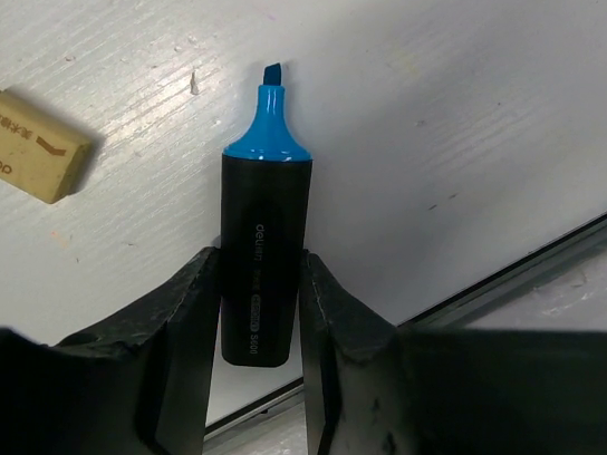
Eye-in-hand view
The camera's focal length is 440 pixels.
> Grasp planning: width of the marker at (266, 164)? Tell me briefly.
Probably around 2.7 cm.
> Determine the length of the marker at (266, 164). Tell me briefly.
9.8 cm or so.
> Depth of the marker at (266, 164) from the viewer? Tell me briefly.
12.7 cm, roughly.
